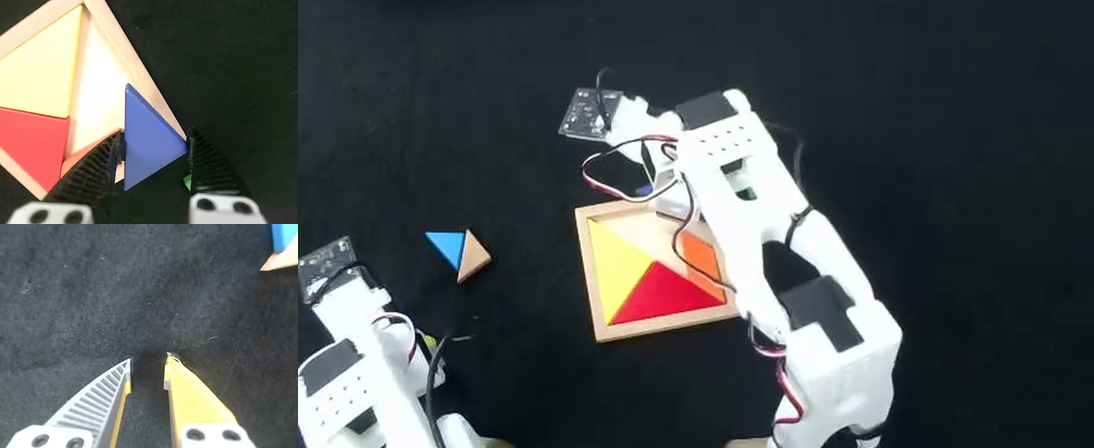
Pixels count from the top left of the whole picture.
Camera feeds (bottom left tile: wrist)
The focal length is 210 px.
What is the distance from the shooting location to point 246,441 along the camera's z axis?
0.069 metres

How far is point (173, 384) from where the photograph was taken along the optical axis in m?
0.103

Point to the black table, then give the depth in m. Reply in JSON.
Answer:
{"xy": [93, 294], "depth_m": 0.116}

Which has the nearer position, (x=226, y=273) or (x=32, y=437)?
(x=32, y=437)

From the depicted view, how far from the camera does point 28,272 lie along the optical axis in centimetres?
11.3

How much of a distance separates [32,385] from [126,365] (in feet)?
0.209

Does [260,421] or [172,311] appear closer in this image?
[172,311]

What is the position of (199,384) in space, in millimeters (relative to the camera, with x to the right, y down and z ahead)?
(26, 24, 102)

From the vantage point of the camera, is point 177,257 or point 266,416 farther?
point 266,416

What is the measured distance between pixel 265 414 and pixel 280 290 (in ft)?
0.262

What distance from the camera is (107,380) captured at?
104 millimetres

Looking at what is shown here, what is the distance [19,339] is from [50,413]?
52 millimetres

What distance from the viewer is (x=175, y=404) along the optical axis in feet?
0.297

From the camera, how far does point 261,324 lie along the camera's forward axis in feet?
0.406

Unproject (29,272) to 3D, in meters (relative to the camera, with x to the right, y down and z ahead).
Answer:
(-0.061, -0.032, 0.113)

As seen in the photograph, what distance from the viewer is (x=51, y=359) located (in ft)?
0.417

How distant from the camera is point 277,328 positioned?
0.408ft
